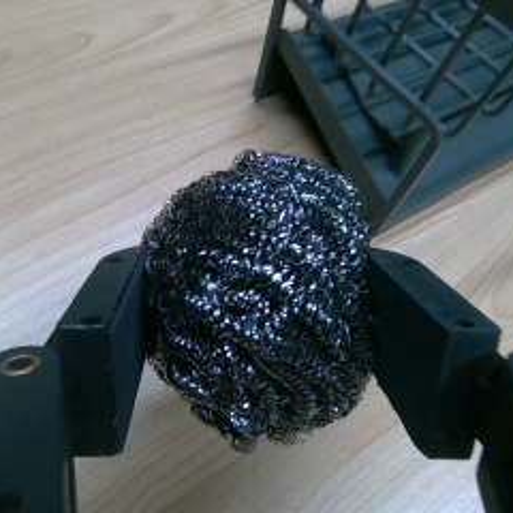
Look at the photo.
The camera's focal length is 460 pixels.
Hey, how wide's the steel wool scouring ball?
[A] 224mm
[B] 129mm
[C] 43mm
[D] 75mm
[C] 43mm
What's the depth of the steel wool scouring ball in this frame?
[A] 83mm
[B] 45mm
[A] 83mm
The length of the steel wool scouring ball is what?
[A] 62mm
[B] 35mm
[A] 62mm
